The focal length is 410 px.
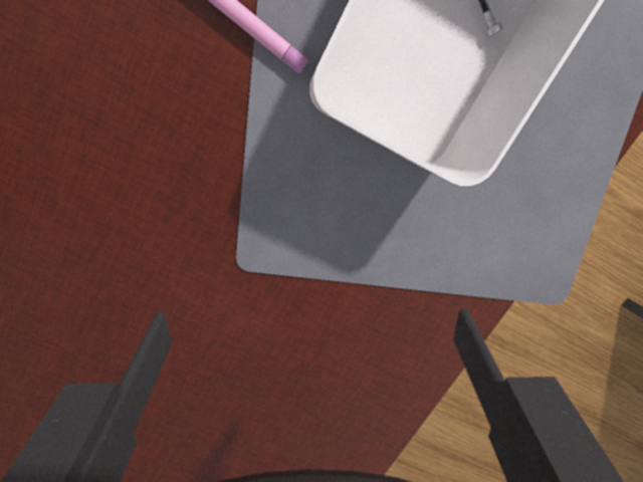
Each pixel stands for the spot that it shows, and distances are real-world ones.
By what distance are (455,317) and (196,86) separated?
259 millimetres

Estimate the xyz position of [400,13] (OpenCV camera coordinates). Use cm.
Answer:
(4.9, -14.2, 25.7)

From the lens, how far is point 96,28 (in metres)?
0.26

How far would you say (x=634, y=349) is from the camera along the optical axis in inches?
54.90

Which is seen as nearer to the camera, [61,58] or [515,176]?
[61,58]

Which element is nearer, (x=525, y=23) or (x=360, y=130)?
(x=360, y=130)

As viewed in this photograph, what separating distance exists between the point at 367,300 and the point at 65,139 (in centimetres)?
24.2

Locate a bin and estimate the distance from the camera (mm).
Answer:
[445, 75], 270 mm

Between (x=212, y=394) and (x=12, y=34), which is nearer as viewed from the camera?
(x=12, y=34)

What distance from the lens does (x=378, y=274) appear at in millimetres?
316

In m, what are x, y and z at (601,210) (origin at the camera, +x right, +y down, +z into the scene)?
(0.836, -0.092, 1.228)

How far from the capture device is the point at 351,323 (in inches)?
13.01

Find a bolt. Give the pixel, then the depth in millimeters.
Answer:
[489,19], 254 millimeters

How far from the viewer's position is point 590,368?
1409 millimetres

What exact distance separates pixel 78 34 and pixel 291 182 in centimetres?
16.0

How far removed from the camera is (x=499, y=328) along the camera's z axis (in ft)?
4.40

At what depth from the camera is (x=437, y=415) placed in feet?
4.72

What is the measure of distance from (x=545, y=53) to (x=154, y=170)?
0.815 ft

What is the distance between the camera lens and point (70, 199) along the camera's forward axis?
0.943 ft
